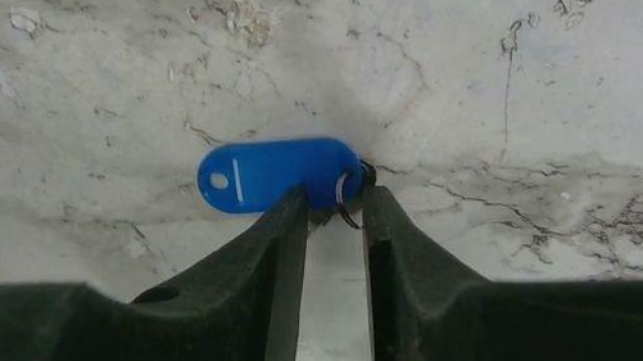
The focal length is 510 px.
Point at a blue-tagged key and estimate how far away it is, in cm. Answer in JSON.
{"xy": [243, 177], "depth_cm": 15.0}
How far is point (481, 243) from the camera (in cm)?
17.1
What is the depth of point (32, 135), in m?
0.142
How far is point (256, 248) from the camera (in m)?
0.095
